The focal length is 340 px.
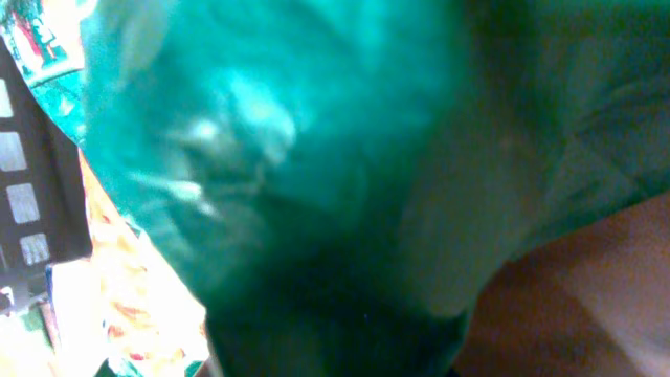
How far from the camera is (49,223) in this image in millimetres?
237

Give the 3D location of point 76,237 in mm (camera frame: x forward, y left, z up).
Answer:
(251, 191, -38)

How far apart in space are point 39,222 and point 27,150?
0.165ft

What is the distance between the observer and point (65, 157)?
0.248 m

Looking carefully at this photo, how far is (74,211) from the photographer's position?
0.824ft

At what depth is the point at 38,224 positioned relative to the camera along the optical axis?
0.231 metres

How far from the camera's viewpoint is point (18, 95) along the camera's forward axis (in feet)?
0.750

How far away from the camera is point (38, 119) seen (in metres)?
0.237

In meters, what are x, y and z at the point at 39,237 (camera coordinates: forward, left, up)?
(0.231, 0.201, -0.035)

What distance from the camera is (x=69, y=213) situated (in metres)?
0.249

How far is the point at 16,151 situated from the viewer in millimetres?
226

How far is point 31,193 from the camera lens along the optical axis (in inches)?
9.08

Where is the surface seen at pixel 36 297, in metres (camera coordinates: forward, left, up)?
(0.239, 0.210, -0.079)
